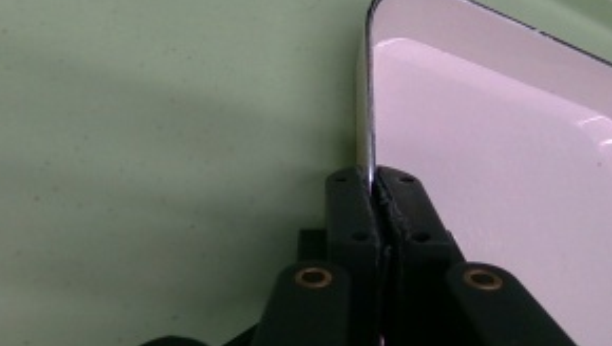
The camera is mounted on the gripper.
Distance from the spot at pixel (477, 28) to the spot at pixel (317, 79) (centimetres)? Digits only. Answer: 6.3
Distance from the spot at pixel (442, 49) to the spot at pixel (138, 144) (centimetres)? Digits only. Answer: 11.0
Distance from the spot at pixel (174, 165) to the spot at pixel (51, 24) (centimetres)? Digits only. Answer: 4.4
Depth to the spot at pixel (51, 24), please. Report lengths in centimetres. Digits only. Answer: 11.1
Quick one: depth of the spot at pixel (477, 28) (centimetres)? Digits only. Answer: 15.5
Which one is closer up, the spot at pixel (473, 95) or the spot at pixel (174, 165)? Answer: spot at pixel (174, 165)
